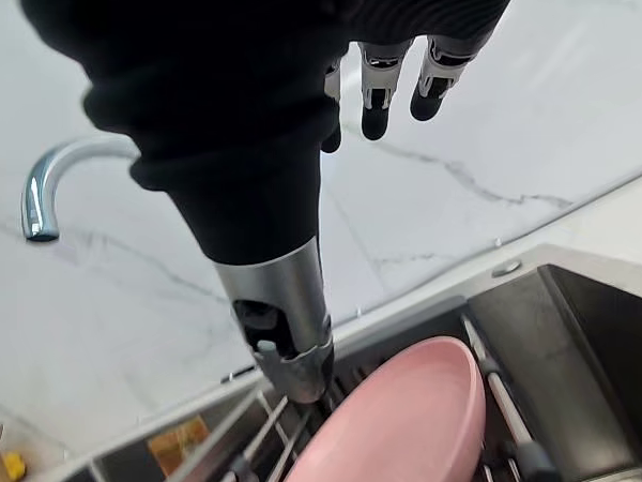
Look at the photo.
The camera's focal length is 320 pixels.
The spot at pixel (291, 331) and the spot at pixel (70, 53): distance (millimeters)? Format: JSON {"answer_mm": 60}
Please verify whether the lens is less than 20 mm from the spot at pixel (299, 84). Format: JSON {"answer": false}
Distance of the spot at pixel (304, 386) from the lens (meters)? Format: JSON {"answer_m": 0.083}
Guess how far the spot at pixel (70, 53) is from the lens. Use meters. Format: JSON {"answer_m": 0.041}
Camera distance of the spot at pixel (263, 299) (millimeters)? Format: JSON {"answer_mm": 64}
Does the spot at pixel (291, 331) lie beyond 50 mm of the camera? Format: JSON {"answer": true}
